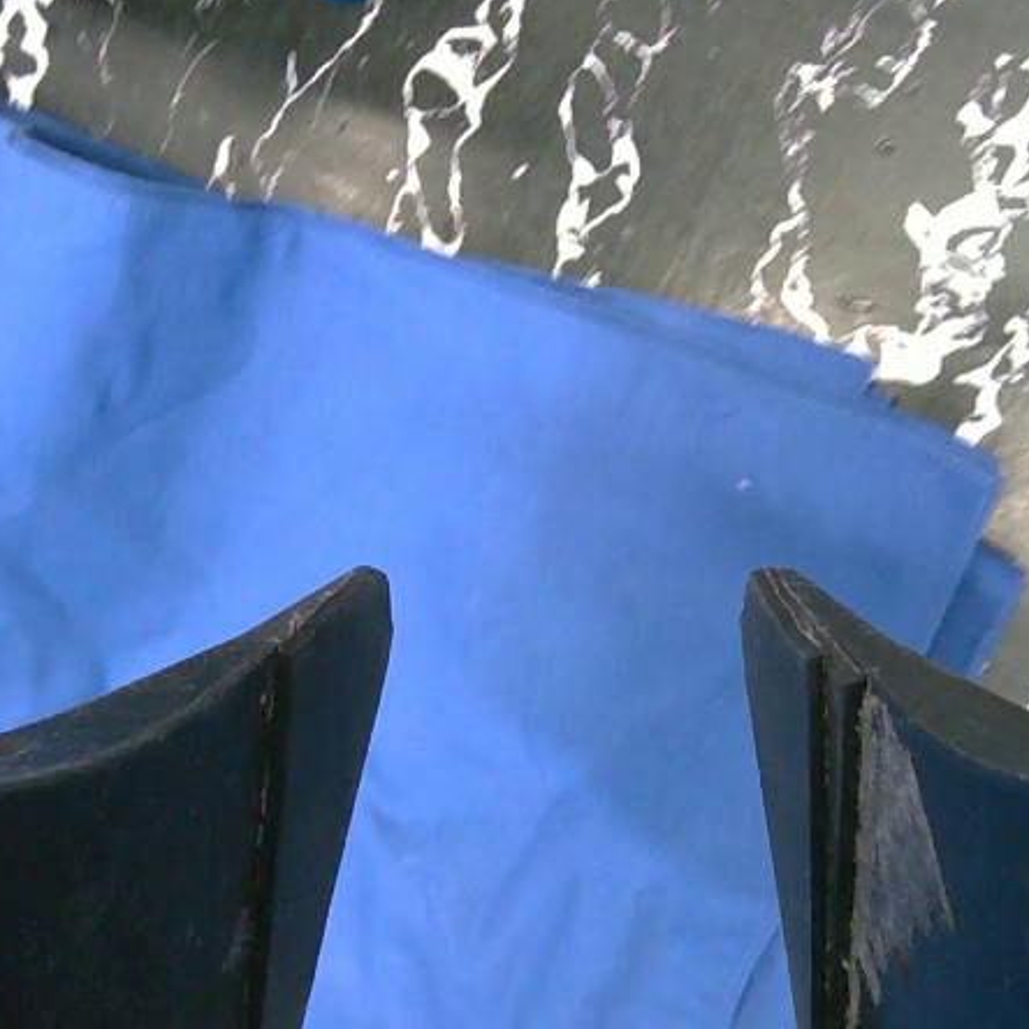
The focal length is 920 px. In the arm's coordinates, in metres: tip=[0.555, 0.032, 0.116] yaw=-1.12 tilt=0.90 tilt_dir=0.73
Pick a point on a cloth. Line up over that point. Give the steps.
Cloth: at (165, 404)
Where the gripper would land: (687, 537)
Gap right in the image ≈ -0.144 m
Gap up in the image ≈ 0.035 m
Image right, in the arm's axes = (cos(yaw), sin(yaw)) = (cos(-1.12), sin(-1.12)) = (0.436, -0.900)
Image up, in the arm's axes = (-sin(yaw), cos(yaw)) = (0.900, 0.436)
Move = gap right · image right + gap up · image up = -0.144 · (0.436, -0.900) + 0.035 · (0.900, 0.436) = (-0.031, 0.145) m
Goal = tip + move = (0.555, 0.032) + (-0.031, 0.145) = (0.524, 0.177) m
Length of the move = √((-0.031)² + 0.145²) = 0.148 m
Lined up before the move (within 0.02 m)? 0.148 ≥ 0.02, so no
